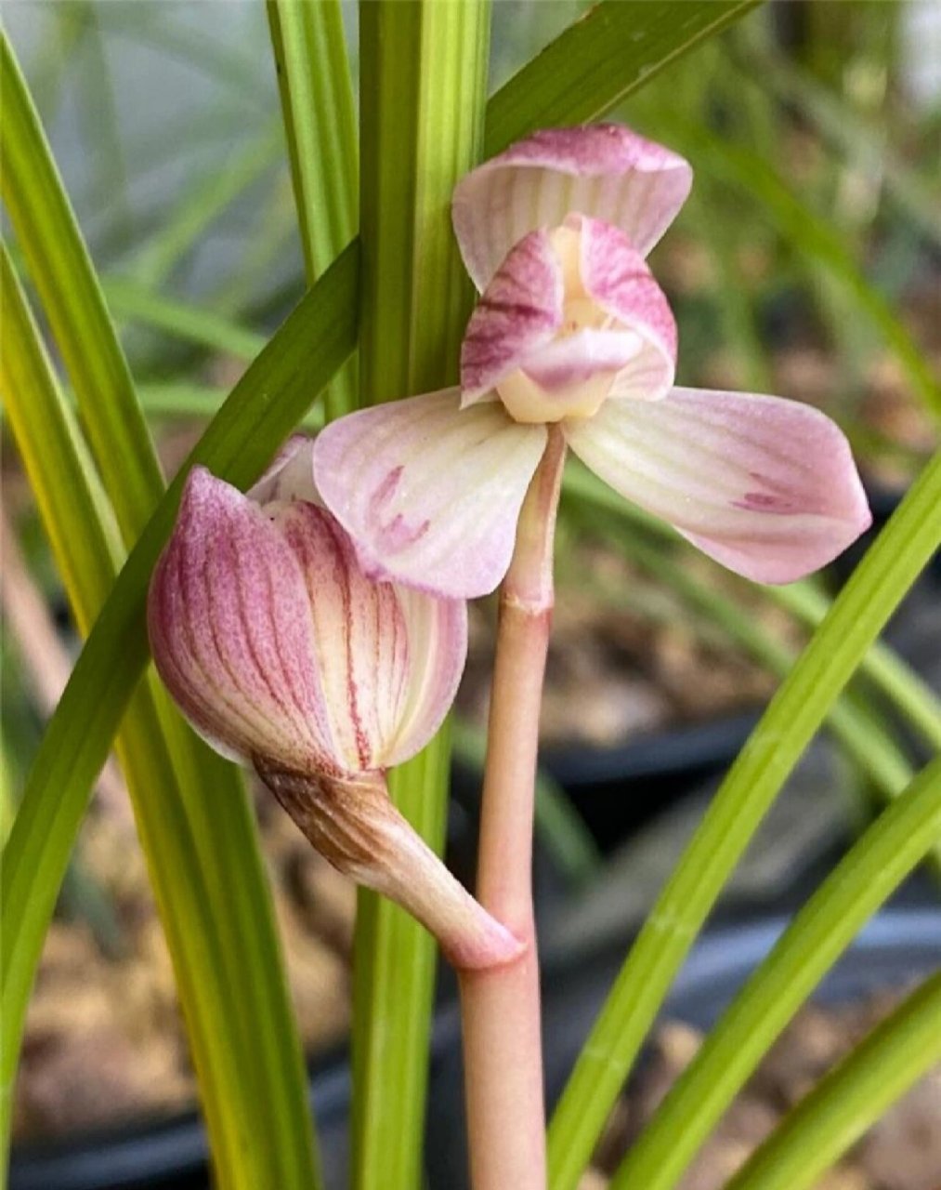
| the flower petal at (733,476) distance from lens | 5.6 inches |
| the point at (513,788) depth | 5.9 inches |
| estimated depth of the pink orchid bloom at (581,382) | 5.3 inches |
| viewer distance to the sheath at bud base | 5.6 inches |
| lens-to-point at (281,402) distance | 5.9 inches |
| the point at (742,799) vs the orchid bud at (316,679) nearer | the orchid bud at (316,679) |
